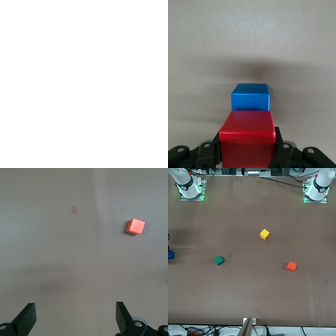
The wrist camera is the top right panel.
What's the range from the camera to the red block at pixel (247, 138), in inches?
about 4.9 inches
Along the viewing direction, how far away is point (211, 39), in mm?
about 205 millimetres
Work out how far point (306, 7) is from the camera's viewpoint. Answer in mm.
about 185 millimetres
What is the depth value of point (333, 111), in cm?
about 22.1 centimetres
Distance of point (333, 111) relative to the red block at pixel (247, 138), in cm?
about 17.2 centimetres
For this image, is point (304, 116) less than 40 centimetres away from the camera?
yes
